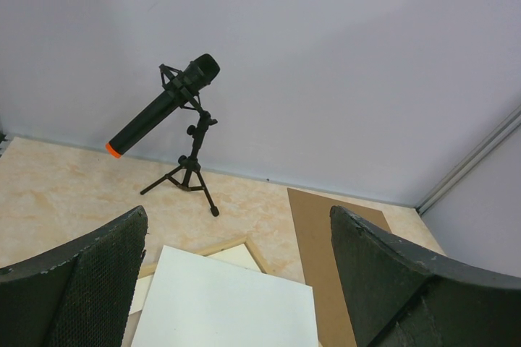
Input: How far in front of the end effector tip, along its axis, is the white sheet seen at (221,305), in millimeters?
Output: Roughly 91 millimeters.
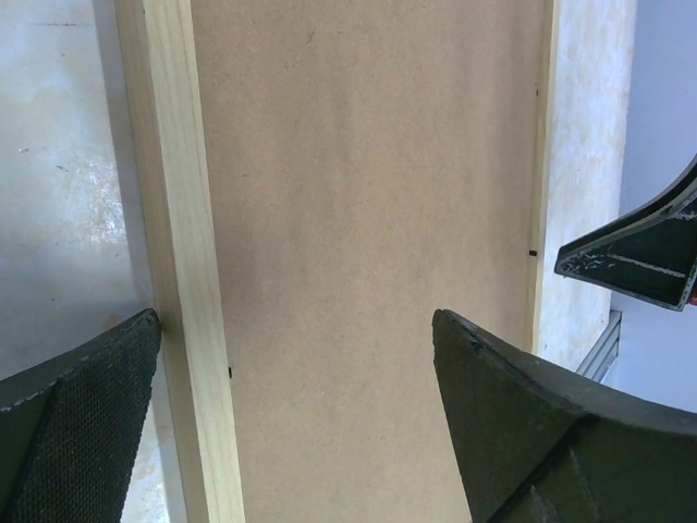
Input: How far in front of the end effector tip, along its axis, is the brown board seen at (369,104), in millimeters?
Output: Roughly 105 millimeters.
